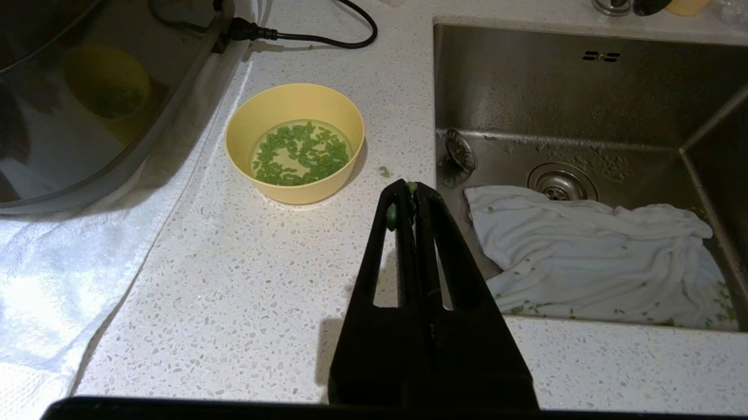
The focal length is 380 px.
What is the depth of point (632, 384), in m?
0.269
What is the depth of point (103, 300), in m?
0.310
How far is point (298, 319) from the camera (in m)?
0.294
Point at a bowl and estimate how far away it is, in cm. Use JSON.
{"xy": [295, 196], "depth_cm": 31.9}
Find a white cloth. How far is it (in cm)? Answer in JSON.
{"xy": [589, 251], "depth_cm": 47.0}
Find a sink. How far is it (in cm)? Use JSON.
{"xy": [585, 99], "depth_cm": 52.1}
